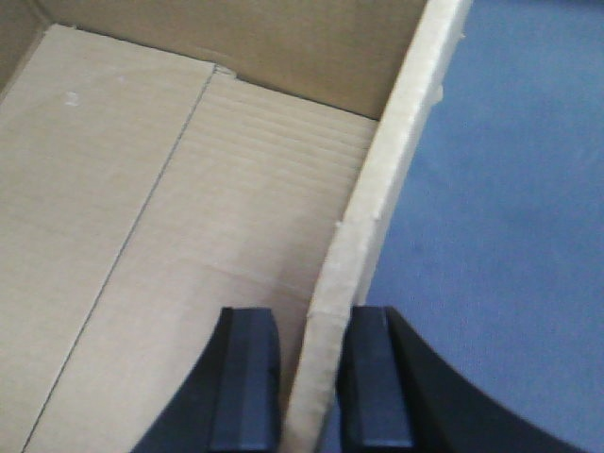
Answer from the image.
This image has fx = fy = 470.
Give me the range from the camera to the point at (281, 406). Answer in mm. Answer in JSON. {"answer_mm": 91}
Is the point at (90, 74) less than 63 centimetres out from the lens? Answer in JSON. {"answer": true}
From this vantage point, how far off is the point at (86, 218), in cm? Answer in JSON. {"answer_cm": 30.5}
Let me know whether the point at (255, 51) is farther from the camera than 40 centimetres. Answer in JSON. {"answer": false}
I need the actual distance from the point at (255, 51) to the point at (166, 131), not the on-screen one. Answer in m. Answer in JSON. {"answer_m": 0.083}
